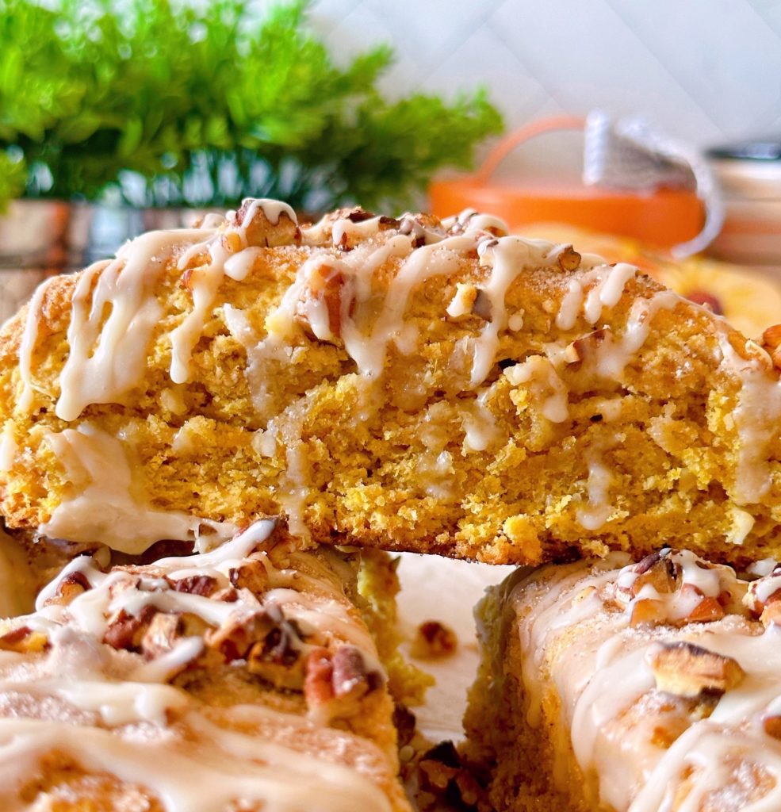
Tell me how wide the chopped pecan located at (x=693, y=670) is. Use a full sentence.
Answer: To fit around the chopped pecan located at (x=693, y=670), the fingers should spread 0.7 cm.
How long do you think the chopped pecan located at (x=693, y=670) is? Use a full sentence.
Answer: Lengthwise, the chopped pecan located at (x=693, y=670) comes in at around 1.2 cm.
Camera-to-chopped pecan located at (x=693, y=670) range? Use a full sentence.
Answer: Judging by eye, the chopped pecan located at (x=693, y=670) is 19.0 cm from the camera.
